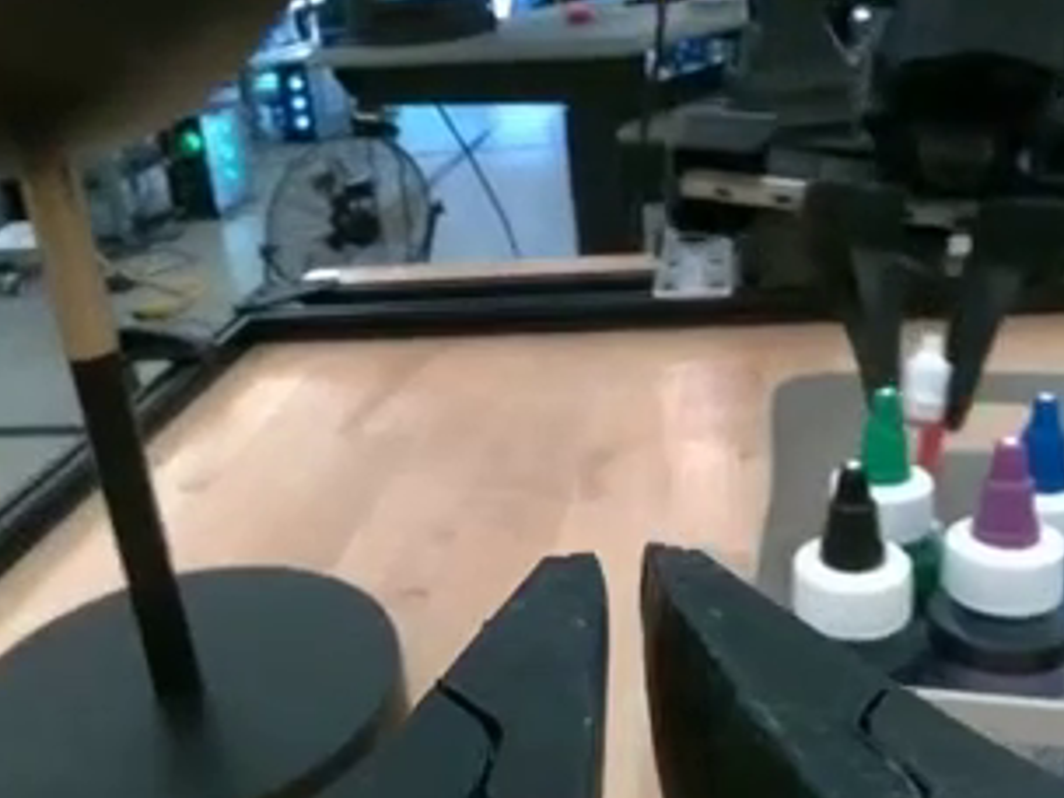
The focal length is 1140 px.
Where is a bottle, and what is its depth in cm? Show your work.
Location: (852, 582)
Edges: (793, 585), (907, 566)
Apparent size = sqrt((907 - 793)**2 + (585 - 566)**2) = 116 px
Actual size ~ 2.8 cm
Distance = focal length * actual size / apparent size = 1140 * 2.8 / 116 = 27.5 cm
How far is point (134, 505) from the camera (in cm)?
34.3
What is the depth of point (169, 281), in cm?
401.0
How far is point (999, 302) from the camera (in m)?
0.346
